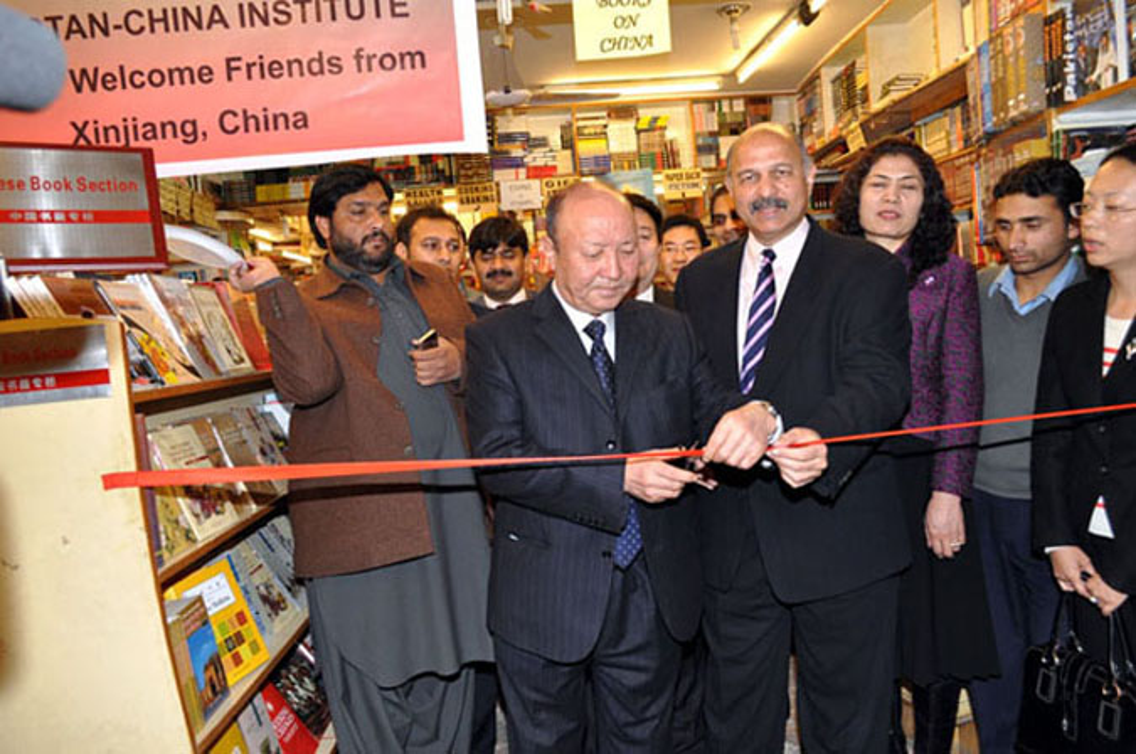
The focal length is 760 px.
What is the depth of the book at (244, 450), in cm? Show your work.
Endpoints: (227, 410), (278, 495)
True size ≈ 34.4 cm
Size in pixels = √((278 − 227)² + (495 − 410)²) = 99 px
Depth = focal length × true size ÷ size in pixels = 760 × 34.4 ÷ 99 = 264.1 cm
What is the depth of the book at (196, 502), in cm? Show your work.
Endpoints: (168, 424), (207, 540)
True size ≈ 35.5 cm
Size in pixels = √((207 − 168)² + (540 − 424)²) = 122 px
Depth = focal length × true size ÷ size in pixels = 760 × 35.5 ÷ 122 = 221.1 cm
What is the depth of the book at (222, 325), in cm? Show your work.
Endpoints: (196, 283), (237, 374)
True size ≈ 34.4 cm
Size in pixels = √((237 − 196)² + (374 − 283)²) = 100 px
Depth = focal length × true size ÷ size in pixels = 760 × 34.4 ÷ 100 = 261.4 cm
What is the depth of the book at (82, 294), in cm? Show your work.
Endpoints: (41, 278), (114, 313)
True size ≈ 20.7 cm
Size in pixels = √((114 − 41)² + (313 − 278)²) = 81 px
Depth = focal length × true size ÷ size in pixels = 760 × 20.7 ÷ 81 = 194.2 cm
